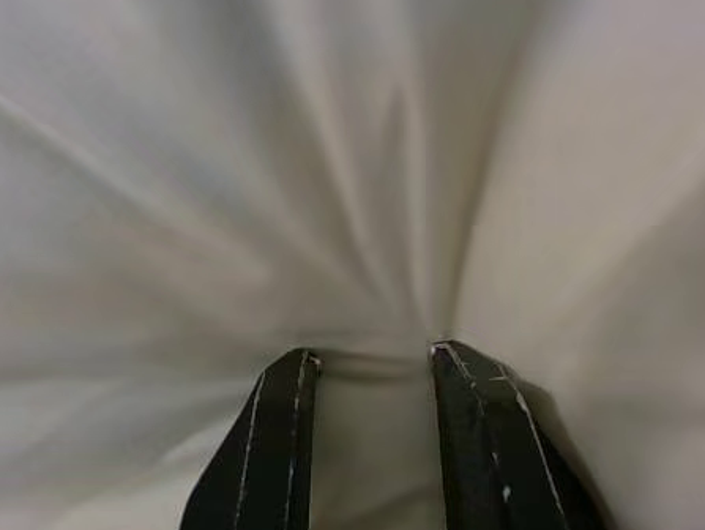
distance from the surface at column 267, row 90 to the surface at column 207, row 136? 10 mm
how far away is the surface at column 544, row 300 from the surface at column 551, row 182 23 mm
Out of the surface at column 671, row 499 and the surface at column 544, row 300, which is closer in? The surface at column 671, row 499
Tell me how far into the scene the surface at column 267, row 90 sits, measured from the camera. 85 mm
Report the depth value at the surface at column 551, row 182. 83 mm
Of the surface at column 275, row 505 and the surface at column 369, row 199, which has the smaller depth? The surface at column 275, row 505
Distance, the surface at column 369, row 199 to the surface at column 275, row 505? 42 mm
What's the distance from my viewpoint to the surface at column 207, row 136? 87 mm
